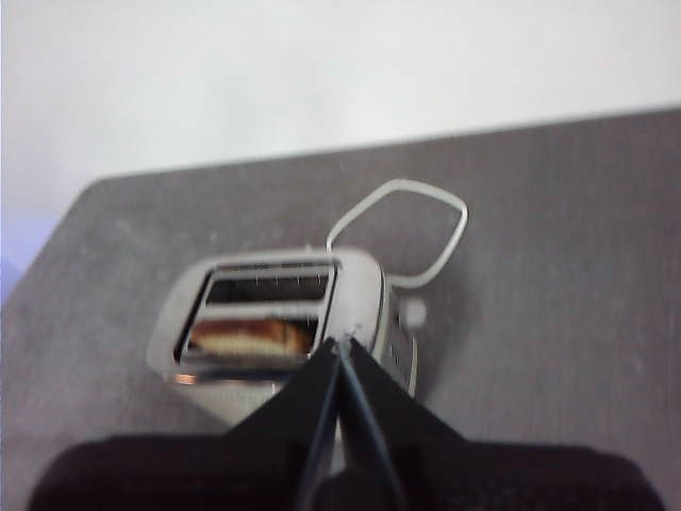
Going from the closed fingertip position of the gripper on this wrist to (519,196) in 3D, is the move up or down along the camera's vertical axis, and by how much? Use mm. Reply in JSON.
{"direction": "up", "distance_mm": 110}

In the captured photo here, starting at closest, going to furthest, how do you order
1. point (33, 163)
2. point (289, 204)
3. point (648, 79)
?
point (648, 79)
point (289, 204)
point (33, 163)

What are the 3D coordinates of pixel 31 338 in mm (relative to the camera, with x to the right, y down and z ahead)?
(-564, 149, 855)

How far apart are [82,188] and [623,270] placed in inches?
44.38

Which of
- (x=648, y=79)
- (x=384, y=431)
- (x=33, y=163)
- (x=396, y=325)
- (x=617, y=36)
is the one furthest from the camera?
(x=33, y=163)

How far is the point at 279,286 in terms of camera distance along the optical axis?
516 millimetres

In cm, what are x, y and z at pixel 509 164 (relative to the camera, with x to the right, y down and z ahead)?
(24.9, -14.0, 74.8)

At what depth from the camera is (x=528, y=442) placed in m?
0.507

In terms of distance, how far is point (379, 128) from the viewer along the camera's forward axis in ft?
2.803

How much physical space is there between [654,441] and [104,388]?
72.1cm

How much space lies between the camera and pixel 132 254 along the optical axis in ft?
2.983

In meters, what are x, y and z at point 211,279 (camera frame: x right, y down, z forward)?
(-0.153, 0.028, 0.533)

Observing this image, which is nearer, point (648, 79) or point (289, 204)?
point (648, 79)

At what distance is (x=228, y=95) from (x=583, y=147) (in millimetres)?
595

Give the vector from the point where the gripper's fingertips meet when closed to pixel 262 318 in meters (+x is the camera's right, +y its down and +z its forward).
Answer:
(-0.086, 0.038, 0.340)

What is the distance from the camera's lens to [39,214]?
1.315m

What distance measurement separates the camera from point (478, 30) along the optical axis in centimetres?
66.6

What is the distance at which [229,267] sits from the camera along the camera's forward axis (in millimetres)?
534

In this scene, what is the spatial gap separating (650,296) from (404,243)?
12.45 inches

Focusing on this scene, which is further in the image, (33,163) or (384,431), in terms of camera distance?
(33,163)

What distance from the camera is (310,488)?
8.1 cm

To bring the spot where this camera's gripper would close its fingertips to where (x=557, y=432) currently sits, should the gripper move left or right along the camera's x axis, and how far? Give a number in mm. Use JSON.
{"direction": "right", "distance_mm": 217}

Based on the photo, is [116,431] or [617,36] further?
[116,431]

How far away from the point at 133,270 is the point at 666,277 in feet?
2.713

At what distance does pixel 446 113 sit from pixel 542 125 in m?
0.153

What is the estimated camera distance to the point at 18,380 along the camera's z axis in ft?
2.633

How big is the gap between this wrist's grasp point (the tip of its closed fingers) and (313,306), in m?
0.336
